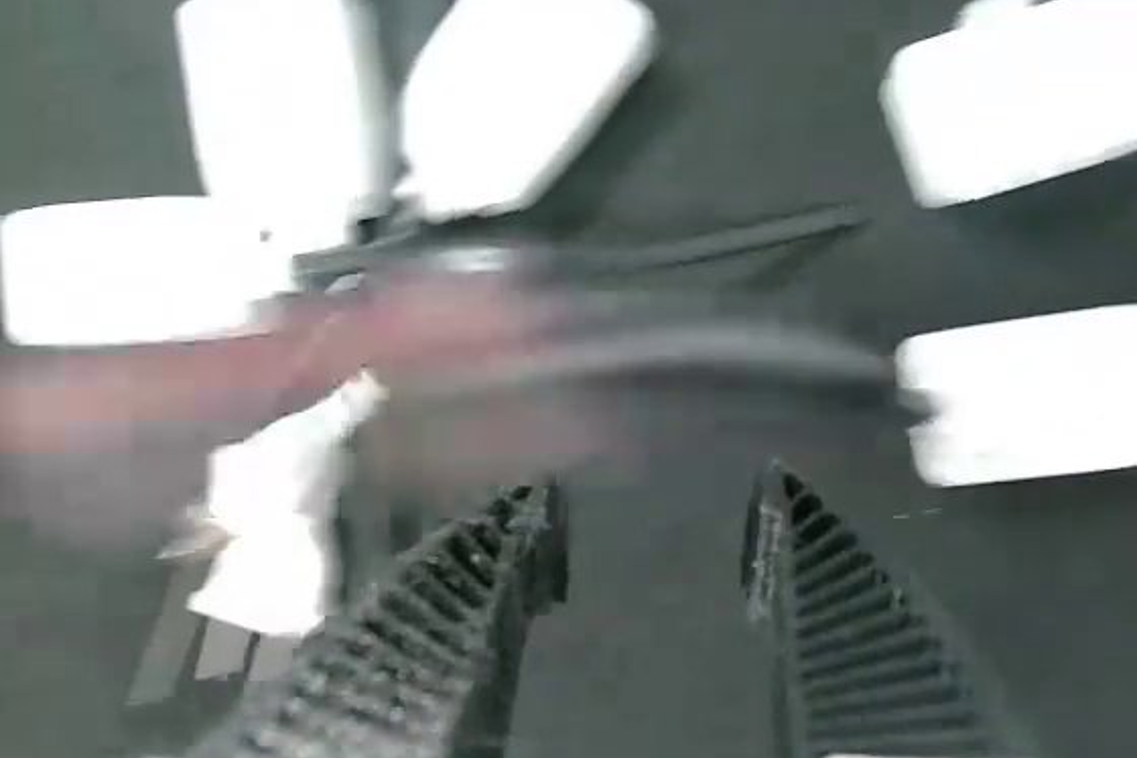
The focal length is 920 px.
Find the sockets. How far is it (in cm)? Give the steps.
Position in the image: (518, 66)
Edge pixels: (433, 33), (583, 149)
Size in the image = sqrt((583 - 433)^2 + (149 - 33)^2) = 190 px
Actual size ≈ 3.7 cm
Depth = focal length * actual size / size in the image = 920 * 3.7 / 190 = 17.9 cm
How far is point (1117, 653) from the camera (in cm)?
18.2
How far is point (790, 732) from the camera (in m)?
0.085
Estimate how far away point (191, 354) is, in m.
0.208
